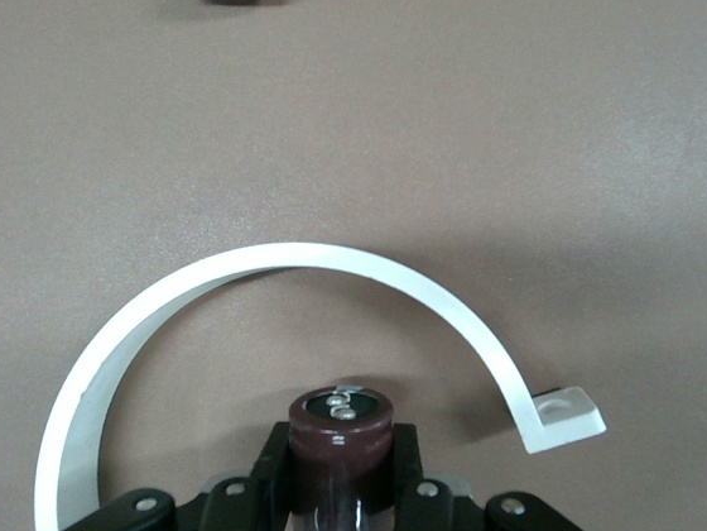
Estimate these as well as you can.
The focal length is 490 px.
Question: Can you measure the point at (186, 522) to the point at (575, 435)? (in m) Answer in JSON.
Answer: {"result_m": 0.111}

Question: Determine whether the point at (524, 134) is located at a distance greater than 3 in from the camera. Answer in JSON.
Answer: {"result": true}

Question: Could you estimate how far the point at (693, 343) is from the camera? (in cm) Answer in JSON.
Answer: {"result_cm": 16.7}

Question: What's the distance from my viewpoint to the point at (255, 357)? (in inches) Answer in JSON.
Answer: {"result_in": 6.8}

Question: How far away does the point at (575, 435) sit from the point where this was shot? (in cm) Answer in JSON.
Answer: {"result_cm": 14.3}

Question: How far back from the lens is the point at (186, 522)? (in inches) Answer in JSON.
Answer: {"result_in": 4.4}

